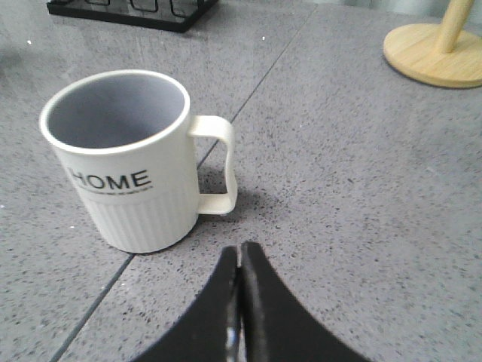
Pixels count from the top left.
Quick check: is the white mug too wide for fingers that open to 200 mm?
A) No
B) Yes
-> A
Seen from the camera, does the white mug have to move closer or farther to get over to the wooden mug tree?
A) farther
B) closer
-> A
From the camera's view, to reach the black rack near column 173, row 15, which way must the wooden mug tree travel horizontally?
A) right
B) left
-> B
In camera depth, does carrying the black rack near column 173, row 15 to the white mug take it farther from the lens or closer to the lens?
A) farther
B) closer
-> B
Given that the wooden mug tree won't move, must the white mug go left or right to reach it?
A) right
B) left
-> A
